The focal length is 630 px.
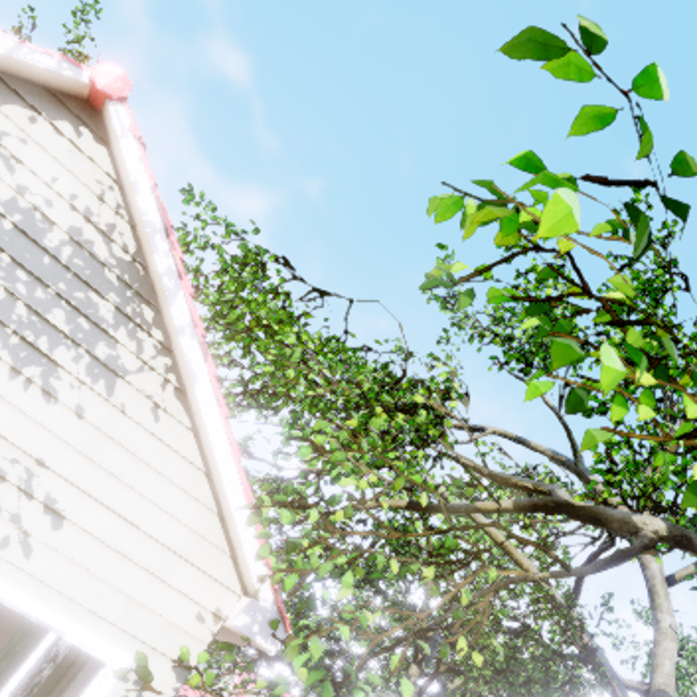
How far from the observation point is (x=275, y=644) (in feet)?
19.3

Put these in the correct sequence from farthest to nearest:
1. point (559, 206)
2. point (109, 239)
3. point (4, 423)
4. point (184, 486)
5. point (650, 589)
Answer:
point (650, 589)
point (109, 239)
point (184, 486)
point (4, 423)
point (559, 206)

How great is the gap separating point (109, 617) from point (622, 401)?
4752 millimetres

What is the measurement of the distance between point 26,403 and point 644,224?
5634 millimetres

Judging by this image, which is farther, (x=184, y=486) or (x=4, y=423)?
(x=184, y=486)

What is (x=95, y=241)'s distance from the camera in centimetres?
661

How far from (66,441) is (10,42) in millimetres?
3554

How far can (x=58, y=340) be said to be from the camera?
6183 millimetres

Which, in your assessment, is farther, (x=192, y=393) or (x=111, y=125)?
(x=111, y=125)

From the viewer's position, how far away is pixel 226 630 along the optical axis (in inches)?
246

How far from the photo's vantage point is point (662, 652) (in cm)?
1434

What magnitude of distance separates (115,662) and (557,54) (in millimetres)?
5808

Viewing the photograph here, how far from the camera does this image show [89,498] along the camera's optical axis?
232 inches

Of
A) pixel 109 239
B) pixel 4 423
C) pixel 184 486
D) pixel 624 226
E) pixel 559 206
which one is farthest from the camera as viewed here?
pixel 109 239

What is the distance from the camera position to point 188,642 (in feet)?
19.2

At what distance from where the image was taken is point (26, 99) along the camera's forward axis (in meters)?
6.73

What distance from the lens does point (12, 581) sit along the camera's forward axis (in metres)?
5.45

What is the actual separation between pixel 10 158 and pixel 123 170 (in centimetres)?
89

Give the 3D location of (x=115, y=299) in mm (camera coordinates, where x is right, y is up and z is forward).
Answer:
(-2107, 399, 6518)

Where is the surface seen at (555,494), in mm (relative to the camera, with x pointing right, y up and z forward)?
(2430, -1724, 6946)

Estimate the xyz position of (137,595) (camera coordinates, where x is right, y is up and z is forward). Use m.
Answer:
(-1.82, -2.22, 5.78)

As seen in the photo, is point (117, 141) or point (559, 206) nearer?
point (559, 206)

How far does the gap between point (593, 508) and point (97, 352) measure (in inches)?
204
